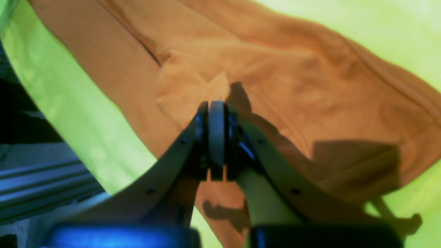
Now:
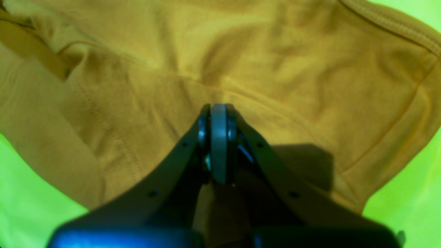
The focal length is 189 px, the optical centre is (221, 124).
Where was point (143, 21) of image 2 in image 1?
[194, 68]
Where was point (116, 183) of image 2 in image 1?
hidden
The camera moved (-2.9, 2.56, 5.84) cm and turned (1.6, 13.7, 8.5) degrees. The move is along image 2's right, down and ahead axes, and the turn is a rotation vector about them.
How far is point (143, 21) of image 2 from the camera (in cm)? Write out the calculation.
Same point in image 1: (194, 68)
Lens distortion: small
Without the rotation = (194, 68) rotated by (-1.6, -13.7, -8.5) degrees = (137, 78)
Shift in y = 78 - 21 = 57 px
Pixels from centre = 78 - 124 = -46 px
Depth = (focal length * move down - pixels from centre * move ahead) / shift = (189 * 2.56 - (-46) * 5.84) / 57 = (483.84 - (-268.64)) / 57 = 752.48 / 57 = 13.2 cm
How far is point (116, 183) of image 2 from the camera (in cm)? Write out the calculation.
Same point in image 1: hidden, so can't triangulate
Estimated depth: about 13.0 cm
